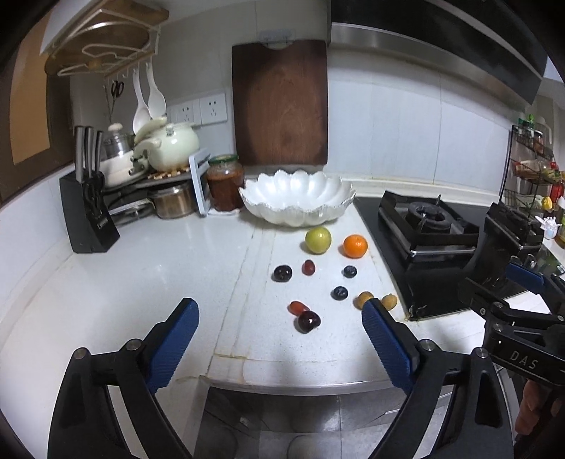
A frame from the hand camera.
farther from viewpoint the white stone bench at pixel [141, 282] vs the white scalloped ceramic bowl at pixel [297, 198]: The white scalloped ceramic bowl
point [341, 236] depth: 44.3 centimetres
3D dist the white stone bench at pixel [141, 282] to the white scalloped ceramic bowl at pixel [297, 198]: 45.5 centimetres
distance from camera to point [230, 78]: 49.8 centimetres
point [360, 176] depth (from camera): 64.3 centimetres
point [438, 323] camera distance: 23.4 centimetres
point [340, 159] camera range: 61.8 centimetres
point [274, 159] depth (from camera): 60.5 centimetres
